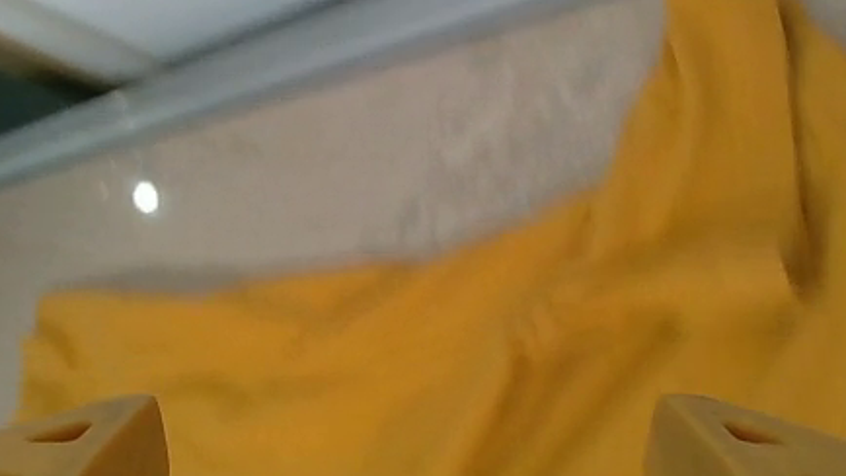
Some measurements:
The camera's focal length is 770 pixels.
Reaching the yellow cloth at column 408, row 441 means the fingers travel 0 mm to the right, 200 mm down and 183 mm forward.
